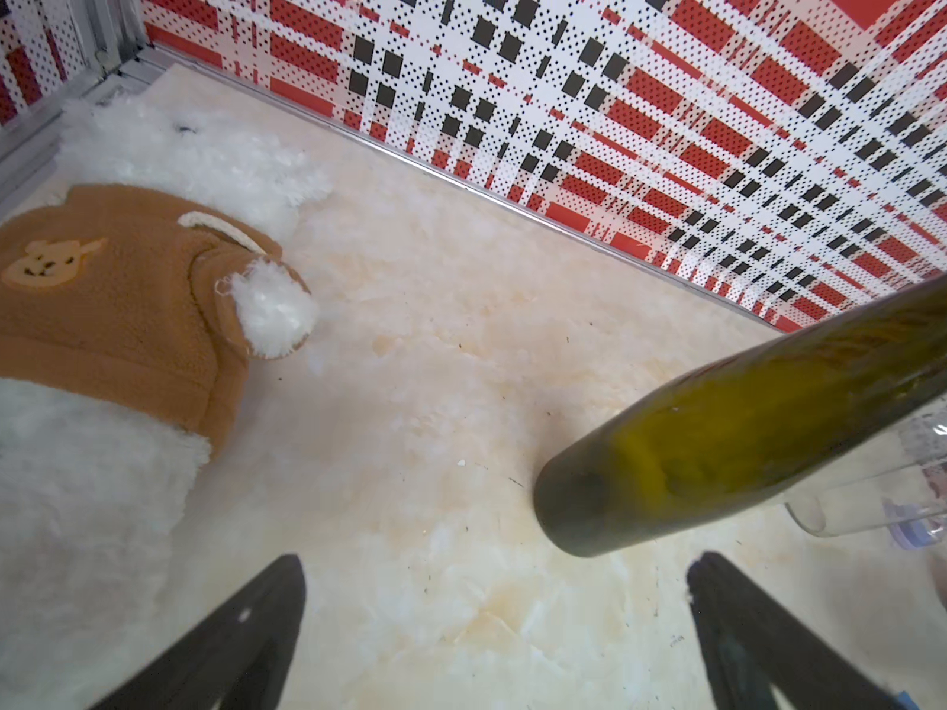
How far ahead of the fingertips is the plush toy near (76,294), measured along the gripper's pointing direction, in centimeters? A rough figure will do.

About 10 cm.

